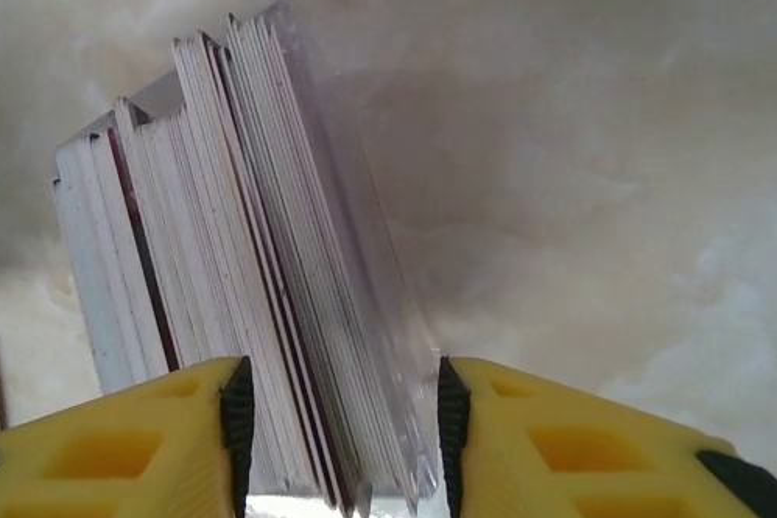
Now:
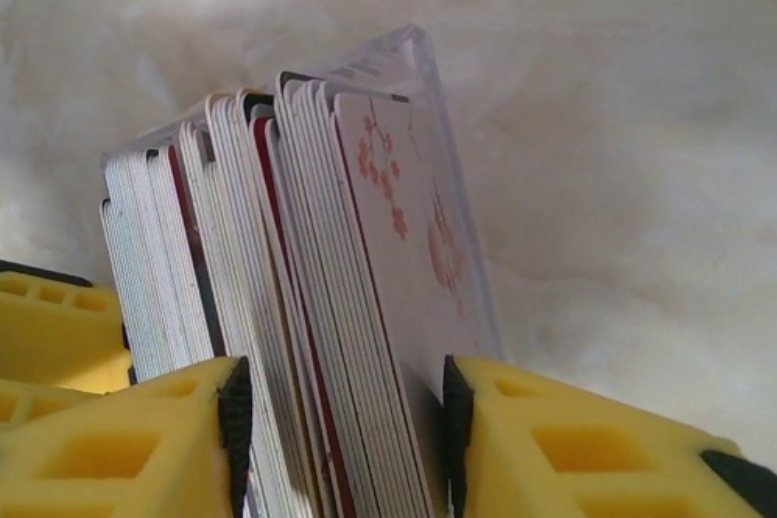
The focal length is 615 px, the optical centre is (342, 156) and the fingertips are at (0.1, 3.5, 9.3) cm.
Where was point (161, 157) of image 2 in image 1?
[101, 138]
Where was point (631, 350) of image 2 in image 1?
[503, 278]
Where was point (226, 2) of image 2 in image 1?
[159, 24]
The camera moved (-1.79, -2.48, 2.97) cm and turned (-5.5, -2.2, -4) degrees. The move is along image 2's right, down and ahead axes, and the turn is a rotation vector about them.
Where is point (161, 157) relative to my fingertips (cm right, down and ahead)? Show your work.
Same point in image 1: (101, 138)
Lens distortion: small
Corrected for the turn = (101, 138) rotated by (5.5, 2.2, 4) degrees = (130, 63)
Shift in y = 63 - 157 = -94 px
Pixels from centre = 63 - 156 = -93 px
Depth = (focal length * move down - pixels from centre * move ahead) / shift = (615 * (-2.48) - (-93) * 2.97) / (-94) = (-1525.2 - (-276.21)) / (-94) = -1248.99 / (-94) = 13.3 cm
Right of the camera = (x - centre x) * depth / focal length = (161 - 342) * 13.3 / 615 = -3.9 cm
Down from the camera = (y - centre y) * depth / focal length = (157 - 156) * 13.3 / 615 = 0.0 cm
From the fingertips = (right, down, depth) - fingertips = (-3.9, 0.0, 13.3) - (0.1, 3.5, 9.3) = (-4.0, -3.5, 4.0) cm
Between the fingers? no
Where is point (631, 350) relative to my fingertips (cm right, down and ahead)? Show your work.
Same point in image 1: (503, 278)
Lens distortion: small
Corrected for the turn = (503, 278) rotated by (5.5, 2.2, 4) degrees = (519, 230)
Shift in y = 230 - 350 = -120 px
Pixels from centre = 230 - 156 = 74 px
Depth = (focal length * move down - pixels from centre * move ahead) / shift = (615 * (-2.48) - 74 * 2.97) / (-120) = (-1525.2 - 219.78) / (-120) = -1744.98 / (-120) = 14.5 cm
Right of the camera = (x - centre x) * depth / focal length = (631 - 342) * 14.5 / 615 = 6.8 cm
Down from the camera = (y - centre y) * depth / focal length = (350 - 156) * 14.5 / 615 = 4.6 cm
From the fingertips = (right, down, depth) - fingertips = (6.8, 4.6, 14.5) - (0.1, 3.5, 9.3) = (6.7, 1.1, 5.2) cm
Between the fingers? no
